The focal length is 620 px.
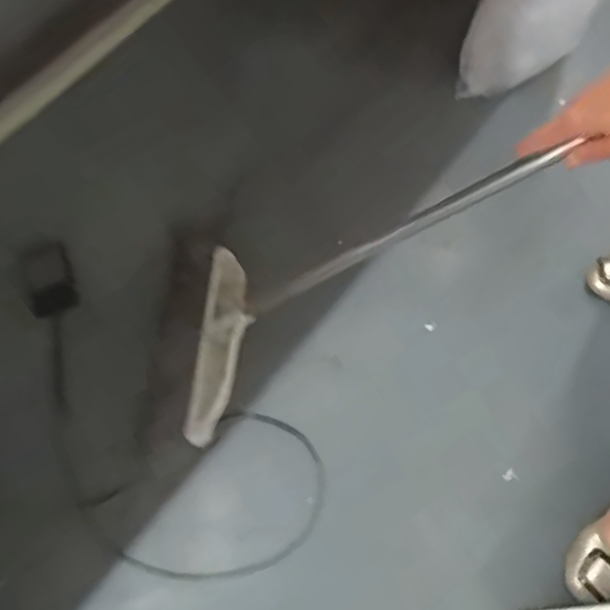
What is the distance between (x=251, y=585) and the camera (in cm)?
88.7

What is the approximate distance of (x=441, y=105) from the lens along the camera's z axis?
1.110m

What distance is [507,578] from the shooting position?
0.867 metres

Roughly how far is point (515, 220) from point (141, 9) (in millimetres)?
728

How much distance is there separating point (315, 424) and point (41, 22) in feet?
2.963

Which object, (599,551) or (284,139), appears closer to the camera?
(599,551)

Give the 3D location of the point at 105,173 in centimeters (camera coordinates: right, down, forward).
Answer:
(-39.9, -26.6, 124.0)

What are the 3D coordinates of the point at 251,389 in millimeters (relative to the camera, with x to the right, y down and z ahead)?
(-79, 122, 953)

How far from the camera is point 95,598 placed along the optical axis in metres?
0.910

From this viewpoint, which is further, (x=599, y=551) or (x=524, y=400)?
(x=524, y=400)

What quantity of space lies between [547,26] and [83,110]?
2.720 ft

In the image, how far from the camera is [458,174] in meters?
1.105

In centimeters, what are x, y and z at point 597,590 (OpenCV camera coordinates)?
(37.7, 36.3, 83.6)

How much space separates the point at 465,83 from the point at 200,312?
0.647m

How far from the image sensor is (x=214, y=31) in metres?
1.142

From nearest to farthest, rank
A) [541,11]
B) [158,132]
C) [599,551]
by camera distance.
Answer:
[599,551] → [541,11] → [158,132]

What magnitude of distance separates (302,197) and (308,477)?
44.9 cm

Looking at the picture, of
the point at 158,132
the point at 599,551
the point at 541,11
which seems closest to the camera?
the point at 599,551

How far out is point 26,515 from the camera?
0.892 m

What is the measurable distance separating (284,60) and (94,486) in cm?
84.6

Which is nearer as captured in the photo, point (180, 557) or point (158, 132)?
point (180, 557)

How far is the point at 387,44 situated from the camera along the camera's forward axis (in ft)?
4.220

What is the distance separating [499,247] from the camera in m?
1.004
